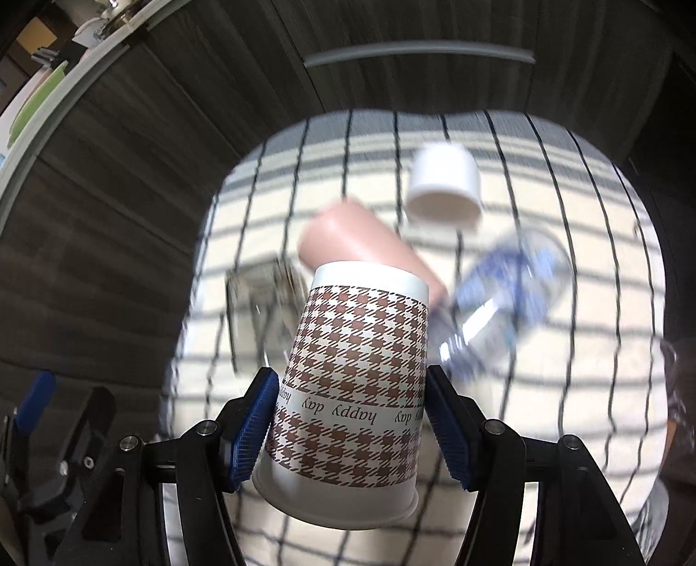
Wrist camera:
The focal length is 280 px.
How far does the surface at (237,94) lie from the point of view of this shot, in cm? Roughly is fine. 68 cm
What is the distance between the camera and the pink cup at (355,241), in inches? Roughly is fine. 8 in
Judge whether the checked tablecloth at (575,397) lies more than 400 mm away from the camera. nope
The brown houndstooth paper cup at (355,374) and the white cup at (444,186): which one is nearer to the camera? the brown houndstooth paper cup
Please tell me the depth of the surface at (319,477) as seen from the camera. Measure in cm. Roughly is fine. 7 cm
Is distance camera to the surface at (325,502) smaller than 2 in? nope
